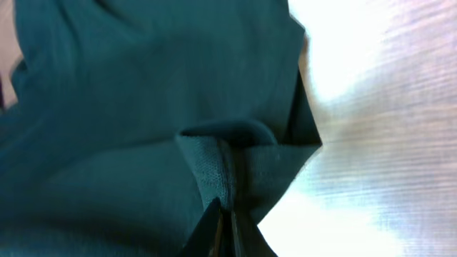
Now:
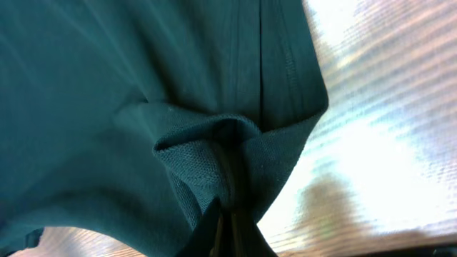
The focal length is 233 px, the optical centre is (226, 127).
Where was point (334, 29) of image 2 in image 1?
[379, 235]
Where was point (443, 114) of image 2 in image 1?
out of view
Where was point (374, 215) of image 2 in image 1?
out of view
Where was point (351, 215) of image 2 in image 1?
out of view
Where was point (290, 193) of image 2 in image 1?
out of view
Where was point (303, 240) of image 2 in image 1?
out of view
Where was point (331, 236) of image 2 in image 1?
out of view
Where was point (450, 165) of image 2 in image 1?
out of view
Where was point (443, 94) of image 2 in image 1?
out of view
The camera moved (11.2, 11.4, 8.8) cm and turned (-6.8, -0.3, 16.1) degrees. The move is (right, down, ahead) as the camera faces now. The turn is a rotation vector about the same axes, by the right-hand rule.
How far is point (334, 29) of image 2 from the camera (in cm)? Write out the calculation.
Match in image 1: (379, 235)
Lens distortion: small
Corrected for the turn = (379, 235) rotated by (6.8, 0.3, -16.1) degrees = (395, 159)
Shift in y = 159 - 29 = 130 px
Pixels from centre = 159 - 127 = 32 px
Depth = (focal length × move down - pixels from centre × move ahead) / shift = (233 × 11.4 - 32 × 8.8) / 130 = (2656.2 - 281.6) / 130 = 2374.6 / 130 = 18.3 cm
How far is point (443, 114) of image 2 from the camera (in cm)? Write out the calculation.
Match in image 1: out of view, so can't triangulate
Depth ≈ 17.8 cm
